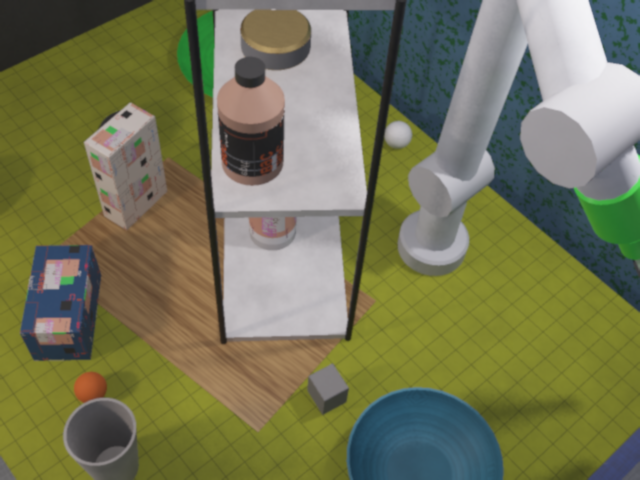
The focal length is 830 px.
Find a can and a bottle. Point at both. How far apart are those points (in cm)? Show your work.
Can: at (276, 37), depth: about 97.0 cm
Bottle: at (251, 124), depth: about 80.7 cm
Gap across the image: about 12.6 cm
Depth gap = 97.0 - 80.7 = 16.3 cm
Straight-line distance = sqrt(gap across the image^2 + depth gap^2) = sqrt(12.6^2 + 16.3^2) = 20.6 cm
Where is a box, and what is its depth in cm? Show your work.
Position in the image: (127, 165)
Edge pixels: (93, 176), (161, 157)
Span in pixels = sqrt((161 - 93)^2 + (176 - 157)^2) = 71 px
Actual span: about 10.0 cm
Depth = focal length * actual span / span in pixels = 830 * 10.0 / 71 = 116.9 cm
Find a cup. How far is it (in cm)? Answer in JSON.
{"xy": [103, 439], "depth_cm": 98.3}
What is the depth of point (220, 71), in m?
0.982
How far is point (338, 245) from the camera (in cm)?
118.0
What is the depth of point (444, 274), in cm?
117.0
